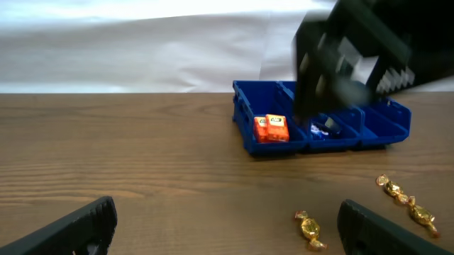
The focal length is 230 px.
- Please work out how wide the orange candy at [277, 121] is. Tell me briefly.
- 36 millimeters wide.
- Which would the camera see as farther away: the orange candy at [277, 121] or the gold candy at [421, 215]? Tell me briefly.
- The orange candy, by depth.
- how far is the gold candy at [421, 215] from the orange candy at [277, 121] in real life
Tell me briefly.
- Around 233 millimeters, point to point.
